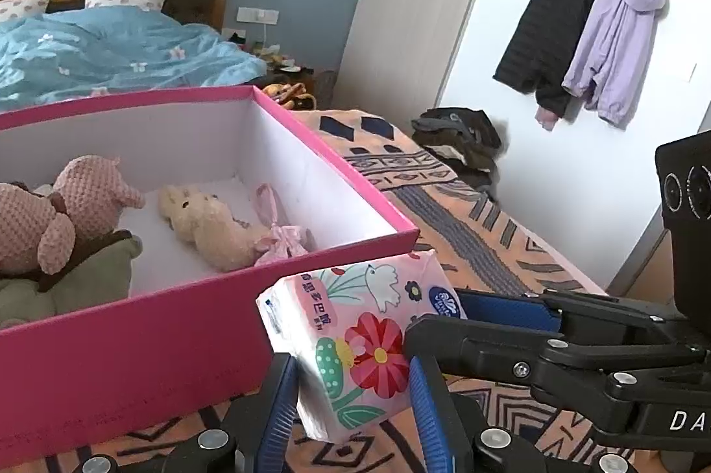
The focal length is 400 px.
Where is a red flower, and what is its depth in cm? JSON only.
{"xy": [381, 365], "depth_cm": 12.1}
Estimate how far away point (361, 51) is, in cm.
215.5
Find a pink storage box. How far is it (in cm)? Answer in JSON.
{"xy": [215, 146], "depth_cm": 36.1}
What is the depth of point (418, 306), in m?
0.139
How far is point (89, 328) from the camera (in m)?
0.125
